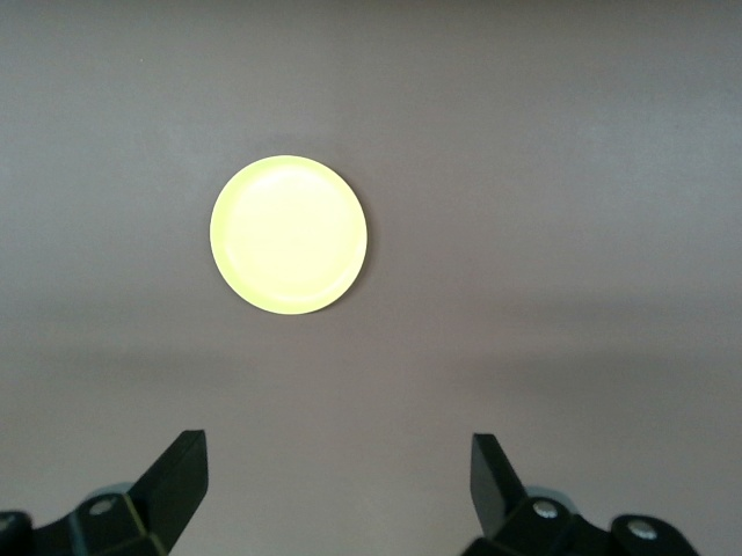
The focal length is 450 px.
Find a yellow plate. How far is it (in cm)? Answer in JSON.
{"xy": [290, 236], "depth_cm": 53.6}
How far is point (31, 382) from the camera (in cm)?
58.8
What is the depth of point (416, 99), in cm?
51.1
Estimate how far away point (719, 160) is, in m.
0.498
